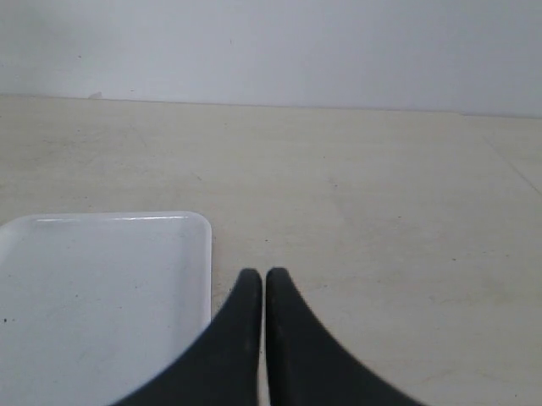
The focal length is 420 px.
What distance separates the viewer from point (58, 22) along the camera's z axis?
1.898 ft

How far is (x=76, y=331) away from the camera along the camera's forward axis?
30.3cm

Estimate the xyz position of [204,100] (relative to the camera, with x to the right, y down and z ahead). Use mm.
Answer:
(-101, -133, 647)

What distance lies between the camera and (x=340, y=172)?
501 mm

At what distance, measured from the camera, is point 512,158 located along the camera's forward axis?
1.802ft

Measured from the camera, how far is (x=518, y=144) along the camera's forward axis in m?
0.585

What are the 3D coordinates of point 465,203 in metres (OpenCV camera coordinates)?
(0.213, 0.019, 0.459)

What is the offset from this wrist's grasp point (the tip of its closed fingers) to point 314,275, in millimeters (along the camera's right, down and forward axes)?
(39, 45, 239)

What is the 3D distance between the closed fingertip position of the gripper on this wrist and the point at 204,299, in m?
0.222

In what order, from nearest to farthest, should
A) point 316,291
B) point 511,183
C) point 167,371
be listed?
point 167,371 → point 316,291 → point 511,183

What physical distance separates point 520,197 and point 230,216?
12.86 inches

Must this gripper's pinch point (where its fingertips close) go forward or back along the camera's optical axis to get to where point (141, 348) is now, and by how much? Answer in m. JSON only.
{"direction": "forward", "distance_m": 0.173}

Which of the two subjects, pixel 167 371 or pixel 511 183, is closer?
pixel 167 371

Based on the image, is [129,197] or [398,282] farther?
[129,197]

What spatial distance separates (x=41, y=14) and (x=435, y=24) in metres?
0.540

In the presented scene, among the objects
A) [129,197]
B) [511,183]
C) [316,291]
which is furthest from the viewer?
[511,183]

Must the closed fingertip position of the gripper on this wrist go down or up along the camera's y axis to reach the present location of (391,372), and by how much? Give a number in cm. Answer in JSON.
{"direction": "down", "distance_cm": 9.6}

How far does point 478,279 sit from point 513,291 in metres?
0.027

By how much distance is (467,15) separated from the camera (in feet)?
1.892

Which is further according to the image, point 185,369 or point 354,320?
point 354,320

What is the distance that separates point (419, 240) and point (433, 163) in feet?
0.529

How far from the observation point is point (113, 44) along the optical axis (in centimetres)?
59.6

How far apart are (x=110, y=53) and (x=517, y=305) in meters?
0.579

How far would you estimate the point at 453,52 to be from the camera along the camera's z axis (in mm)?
606

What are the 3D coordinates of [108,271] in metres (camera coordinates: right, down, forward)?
(-0.134, 0.071, 0.351)

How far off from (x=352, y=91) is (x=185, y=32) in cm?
26.1

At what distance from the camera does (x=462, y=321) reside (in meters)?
0.326
